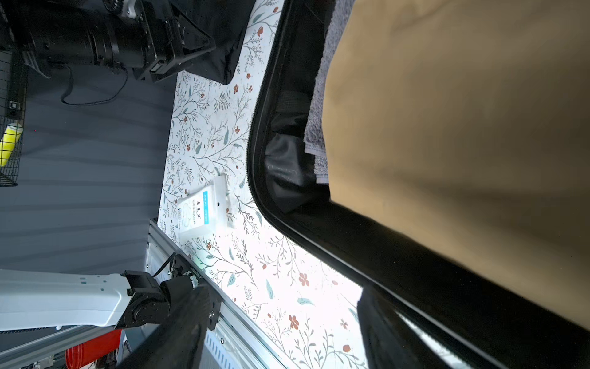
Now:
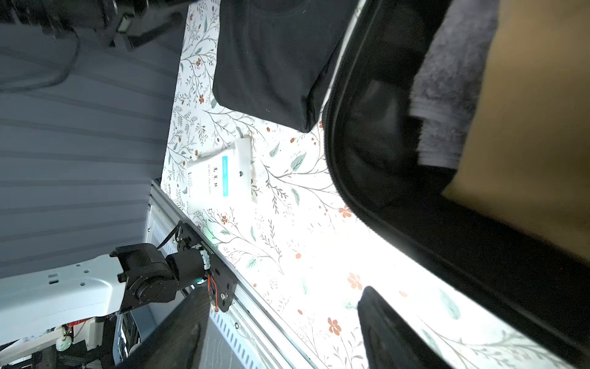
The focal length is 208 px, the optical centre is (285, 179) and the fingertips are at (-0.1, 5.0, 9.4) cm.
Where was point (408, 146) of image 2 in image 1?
[308, 172]
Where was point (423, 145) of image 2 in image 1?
[316, 170]
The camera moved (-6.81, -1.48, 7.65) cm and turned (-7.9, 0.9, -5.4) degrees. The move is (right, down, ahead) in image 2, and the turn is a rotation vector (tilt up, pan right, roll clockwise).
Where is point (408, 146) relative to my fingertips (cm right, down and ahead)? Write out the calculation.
In image 1: (308, 172)
Lens distortion: small
Corrected for the turn = (308, 172) rotated by (7.9, -0.9, 5.4) degrees = (307, 145)
Shift in x = 307 - 408 = -101 px
Pixels from centre = 307 - 285 = 22 px
Depth = (focal length * move right - pixels from centre * move ahead) / shift = (208 * (-6.81) - 22 * 7.65) / (-101) = (-1416.48 - 168.3) / (-101) = -1584.78 / (-101) = 15.7 cm
Right of the camera = (x - centre x) * depth / focal length = (408 - 285) * 15.7 / 208 = 9.3 cm
Down from the camera = (y - centre y) * depth / focal length = (146 - 179) * 15.7 / 208 = -2.5 cm
From the fingertips = (right, down, depth) - fingertips = (9.3, -2.5, 15.7) - (-0.1, 5.0, 9.4) = (9.4, -7.5, 6.3) cm
Is that point where the fingertips would close? no
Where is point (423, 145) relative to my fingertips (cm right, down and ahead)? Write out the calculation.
In image 1: (316, 170)
Lens distortion: small
Corrected for the turn = (316, 170) rotated by (7.9, -0.9, 5.4) degrees = (315, 144)
Shift in x = 315 - 423 = -108 px
Pixels from centre = 315 - 285 = 30 px
Depth = (focal length * move right - pixels from centre * move ahead) / shift = (208 * (-6.81) - 30 * 7.65) / (-108) = (-1416.48 - 229.5) / (-108) = -1645.98 / (-108) = 15.2 cm
Right of the camera: about 10.2 cm
Down from the camera: about -2.4 cm
From the fingertips = (right, down, depth) - fingertips = (10.2, -2.4, 15.2) - (-0.1, 5.0, 9.4) = (10.3, -7.4, 5.8) cm
Is that point where the fingertips would close? no
